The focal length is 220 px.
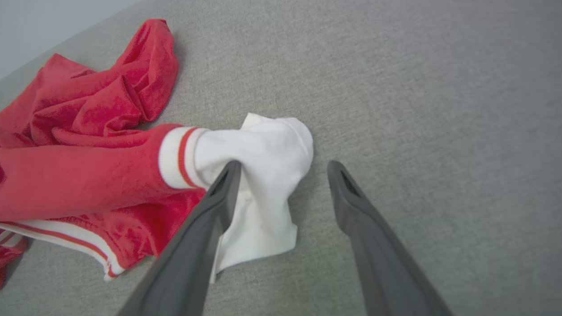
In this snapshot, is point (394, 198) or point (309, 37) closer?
point (394, 198)

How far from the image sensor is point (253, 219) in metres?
0.13

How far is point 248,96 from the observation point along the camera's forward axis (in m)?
0.17

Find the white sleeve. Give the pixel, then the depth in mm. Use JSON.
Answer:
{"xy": [264, 147], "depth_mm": 114}

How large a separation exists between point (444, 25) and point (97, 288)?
0.32 metres

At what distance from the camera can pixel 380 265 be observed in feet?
0.21

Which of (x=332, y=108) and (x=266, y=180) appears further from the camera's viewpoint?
(x=332, y=108)

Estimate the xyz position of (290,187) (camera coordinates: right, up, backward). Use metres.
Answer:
(0.005, -0.016, -0.119)

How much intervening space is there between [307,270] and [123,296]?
126mm

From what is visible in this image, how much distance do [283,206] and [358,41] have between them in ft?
0.46

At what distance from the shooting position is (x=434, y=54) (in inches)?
5.92

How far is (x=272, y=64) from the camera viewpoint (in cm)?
17.7

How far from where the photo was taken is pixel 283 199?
119 mm

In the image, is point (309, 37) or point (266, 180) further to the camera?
point (309, 37)

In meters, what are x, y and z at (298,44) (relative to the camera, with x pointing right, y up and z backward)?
(0.014, 0.095, -0.180)

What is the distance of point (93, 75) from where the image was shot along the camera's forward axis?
18.4 cm

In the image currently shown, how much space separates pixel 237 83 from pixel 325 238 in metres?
0.13

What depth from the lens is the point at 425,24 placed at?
0.16 m
